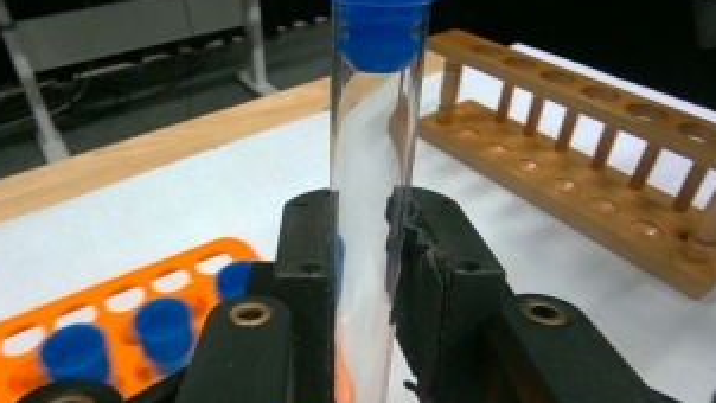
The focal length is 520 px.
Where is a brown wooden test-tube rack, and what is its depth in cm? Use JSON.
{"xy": [679, 240], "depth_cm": 31.4}
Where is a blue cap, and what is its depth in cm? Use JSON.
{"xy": [74, 356], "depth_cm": 12.8}
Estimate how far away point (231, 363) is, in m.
0.061
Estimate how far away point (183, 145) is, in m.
0.481
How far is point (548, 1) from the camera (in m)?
1.097
